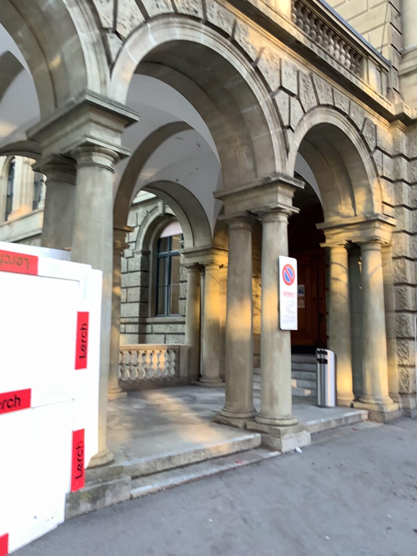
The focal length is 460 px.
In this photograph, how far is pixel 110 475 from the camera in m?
4.17

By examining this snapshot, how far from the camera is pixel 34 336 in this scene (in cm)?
353

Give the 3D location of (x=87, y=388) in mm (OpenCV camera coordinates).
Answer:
(-1063, 1028, 4066)

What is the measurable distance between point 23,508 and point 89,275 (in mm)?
1867

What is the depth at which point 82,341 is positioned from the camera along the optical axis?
13.1 feet

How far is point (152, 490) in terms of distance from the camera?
4.32 m

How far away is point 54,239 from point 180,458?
264cm

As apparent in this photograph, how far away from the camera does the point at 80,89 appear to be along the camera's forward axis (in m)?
4.56

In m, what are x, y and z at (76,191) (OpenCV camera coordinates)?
(-1.28, -0.79, 4.50)

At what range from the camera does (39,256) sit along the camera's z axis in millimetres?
3686

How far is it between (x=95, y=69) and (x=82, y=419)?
3322mm

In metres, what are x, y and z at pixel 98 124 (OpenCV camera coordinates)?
(-1.07, -1.44, 4.50)

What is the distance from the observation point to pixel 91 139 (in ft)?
14.6

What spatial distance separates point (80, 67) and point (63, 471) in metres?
3.74

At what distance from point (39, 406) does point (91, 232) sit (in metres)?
1.63

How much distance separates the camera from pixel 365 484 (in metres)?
4.57

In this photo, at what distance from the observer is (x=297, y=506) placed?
4.05 metres
